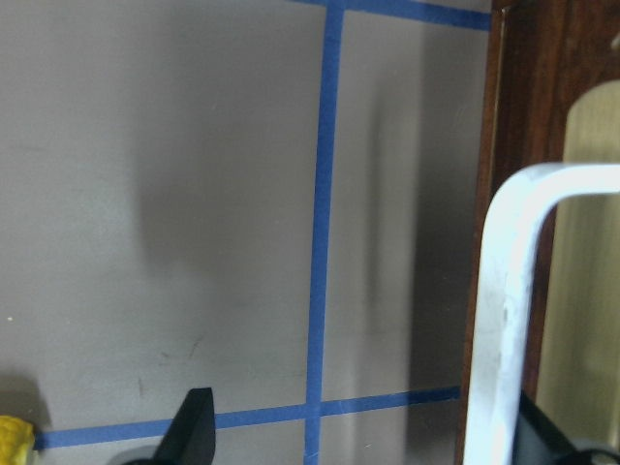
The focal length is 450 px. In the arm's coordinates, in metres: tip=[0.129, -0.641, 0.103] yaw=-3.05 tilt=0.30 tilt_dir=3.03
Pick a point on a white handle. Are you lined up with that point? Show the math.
White handle: pixel (504, 320)
Spot straight below the gripper: (282, 304)
Offset right in the image: about 0.037 m
Offset up in the image: about 0.036 m (as if seen from straight overhead; perspective puts the point's pixel below the landing spot)
Image right, in the arm's axes = (cos(yaw), sin(yaw)) = (cos(-3.05), sin(-3.05)) = (-0.996, -0.091)
Image up, in the arm's axes = (-sin(yaw), cos(yaw)) = (0.091, -0.996)
Move = offset right * image right + offset up * image up = 0.037 * (-0.996, -0.091) + 0.036 * (0.091, -0.996) = (-0.034, -0.039) m
Goal = tip + move = (0.129, -0.641) + (-0.034, -0.039) = (0.095, -0.680) m
Length of the move = sqrt((-0.034)^2 + (-0.039)^2) = 0.052 m
Lined up (within 0.02 m)? 0.052 >= 0.02, so no
